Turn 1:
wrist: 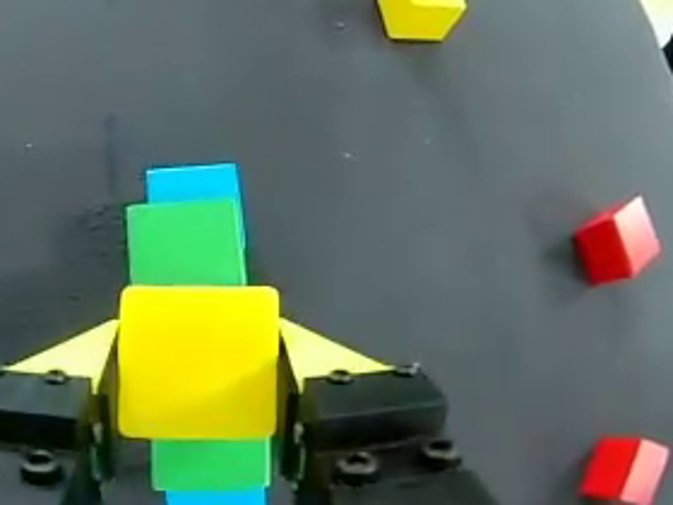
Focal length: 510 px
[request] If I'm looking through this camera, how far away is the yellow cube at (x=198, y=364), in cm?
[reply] The yellow cube at (x=198, y=364) lies at roughly 9.2 cm from the camera.
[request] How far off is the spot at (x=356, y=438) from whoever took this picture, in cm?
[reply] The depth of the spot at (x=356, y=438) is 8.1 cm.
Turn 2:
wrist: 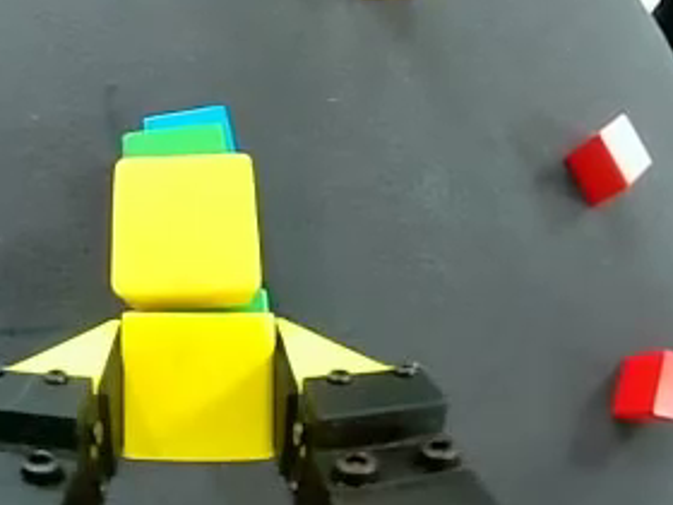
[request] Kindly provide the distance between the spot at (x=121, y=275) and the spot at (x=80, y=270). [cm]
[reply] The 3D distance between the spot at (x=121, y=275) and the spot at (x=80, y=270) comes to 10.1 cm.
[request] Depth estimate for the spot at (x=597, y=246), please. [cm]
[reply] Measured from the camera, the spot at (x=597, y=246) is 23.9 cm away.
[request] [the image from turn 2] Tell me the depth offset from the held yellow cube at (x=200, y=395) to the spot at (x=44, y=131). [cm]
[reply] Compared with the held yellow cube at (x=200, y=395), the spot at (x=44, y=131) is farther from the lens by 7.9 cm.
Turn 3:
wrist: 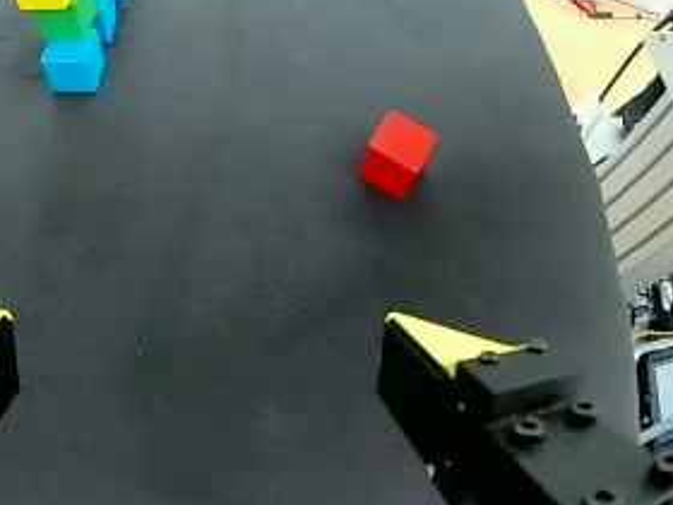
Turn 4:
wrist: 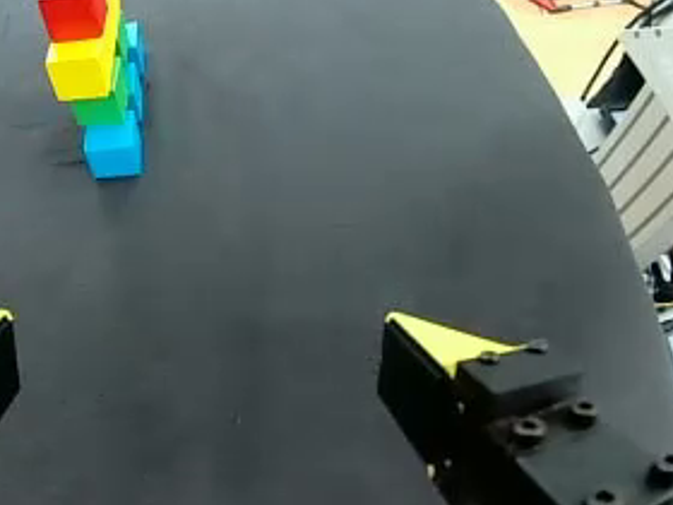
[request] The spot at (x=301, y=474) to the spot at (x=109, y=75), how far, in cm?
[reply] From the spot at (x=301, y=474) to the spot at (x=109, y=75) it is 23.3 cm.
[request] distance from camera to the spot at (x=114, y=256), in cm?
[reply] The estimated depth of the spot at (x=114, y=256) from the camera is 27.1 cm.
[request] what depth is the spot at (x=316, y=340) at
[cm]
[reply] The depth at the spot at (x=316, y=340) is 27.1 cm.
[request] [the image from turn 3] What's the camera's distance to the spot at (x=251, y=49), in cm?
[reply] The spot at (x=251, y=49) is at a depth of 31.0 cm.
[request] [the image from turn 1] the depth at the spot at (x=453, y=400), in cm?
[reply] The estimated depth of the spot at (x=453, y=400) from the camera is 20.8 cm.
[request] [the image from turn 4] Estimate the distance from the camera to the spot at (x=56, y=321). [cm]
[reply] Seen from the camera, the spot at (x=56, y=321) lies at a depth of 24.7 cm.
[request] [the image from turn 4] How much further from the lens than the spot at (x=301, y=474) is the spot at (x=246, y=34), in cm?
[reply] The offset in depth of the spot at (x=246, y=34) relative to the spot at (x=301, y=474) is 13.2 cm.
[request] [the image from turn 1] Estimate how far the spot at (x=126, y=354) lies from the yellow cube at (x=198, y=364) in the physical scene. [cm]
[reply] The estimated distance from the spot at (x=126, y=354) to the yellow cube at (x=198, y=364) is 1.4 cm.
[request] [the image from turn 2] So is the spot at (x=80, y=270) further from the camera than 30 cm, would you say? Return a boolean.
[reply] False
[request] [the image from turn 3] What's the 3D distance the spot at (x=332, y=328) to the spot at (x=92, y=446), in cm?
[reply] distance from the spot at (x=332, y=328) to the spot at (x=92, y=446) is roughly 12.7 cm
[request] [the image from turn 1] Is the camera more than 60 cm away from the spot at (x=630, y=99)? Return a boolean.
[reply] False
